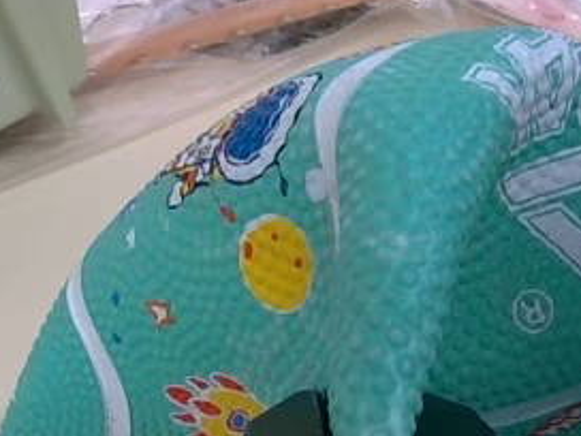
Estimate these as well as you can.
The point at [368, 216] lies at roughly 3.4 in from the camera.
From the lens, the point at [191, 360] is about 4.7 in away.
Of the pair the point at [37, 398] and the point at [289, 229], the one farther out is the point at [37, 398].
